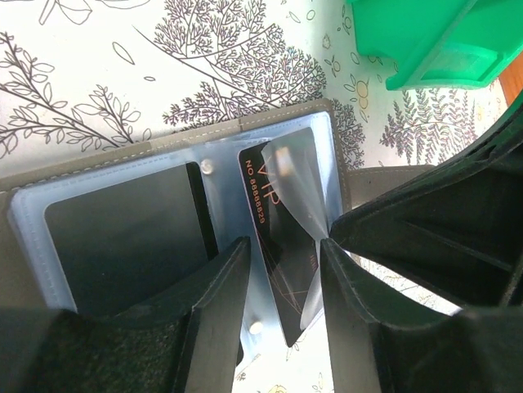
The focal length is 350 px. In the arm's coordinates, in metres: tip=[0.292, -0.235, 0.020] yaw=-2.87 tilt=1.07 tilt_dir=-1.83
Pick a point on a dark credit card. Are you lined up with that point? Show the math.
Dark credit card: pixel (287, 243)
Going straight down, the gripper lands at: (274, 242)
Error right in the image ≈ 0.008 m
Error up in the image ≈ -0.001 m
Image right, in the arm's axes = (cos(yaw), sin(yaw)) = (cos(-2.87), sin(-2.87)) = (-0.963, -0.268)
Image up, in the arm's axes = (-sin(yaw), cos(yaw)) = (0.268, -0.963)
Move = error right · image right + error up · image up = 0.008 · (-0.963, -0.268) + (-0.001) · (0.268, -0.963) = (-0.008, -0.001) m
Target = tip + move = (0.292, -0.235) + (-0.008, -0.001) = (0.284, -0.236) m
Distance to move = √((-0.008)² + (-0.001)²) = 0.008 m
Lined up (within 0.02 m)? 0.008 < 0.02, so yes
